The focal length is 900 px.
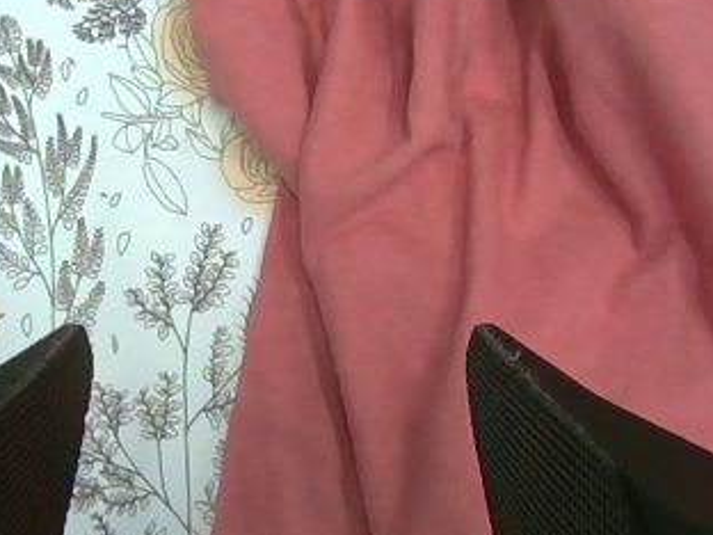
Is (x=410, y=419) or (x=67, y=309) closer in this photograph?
(x=410, y=419)

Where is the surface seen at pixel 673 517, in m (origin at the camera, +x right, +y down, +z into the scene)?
(0.026, 0.021, 0.077)

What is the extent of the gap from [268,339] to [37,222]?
0.078 metres

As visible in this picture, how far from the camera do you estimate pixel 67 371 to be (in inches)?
5.17

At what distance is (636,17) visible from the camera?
0.728 feet

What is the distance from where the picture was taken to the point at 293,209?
9.99 inches

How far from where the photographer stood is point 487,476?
0.139 meters

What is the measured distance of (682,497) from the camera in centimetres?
8.2

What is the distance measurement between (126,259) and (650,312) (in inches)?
5.72

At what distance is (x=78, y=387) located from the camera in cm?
14.1

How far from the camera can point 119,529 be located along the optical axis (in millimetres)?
246

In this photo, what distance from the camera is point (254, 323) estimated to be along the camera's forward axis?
250 mm

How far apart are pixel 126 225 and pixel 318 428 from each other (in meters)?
0.081

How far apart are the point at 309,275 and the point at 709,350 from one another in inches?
4.20

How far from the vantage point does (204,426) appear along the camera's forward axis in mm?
249

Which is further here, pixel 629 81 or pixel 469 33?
pixel 469 33

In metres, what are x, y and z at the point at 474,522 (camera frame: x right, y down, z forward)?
(0.029, 0.062, 0.226)

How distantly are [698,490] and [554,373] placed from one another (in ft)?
0.131

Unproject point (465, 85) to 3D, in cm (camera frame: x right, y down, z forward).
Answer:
(3.0, -5.1, 25.4)
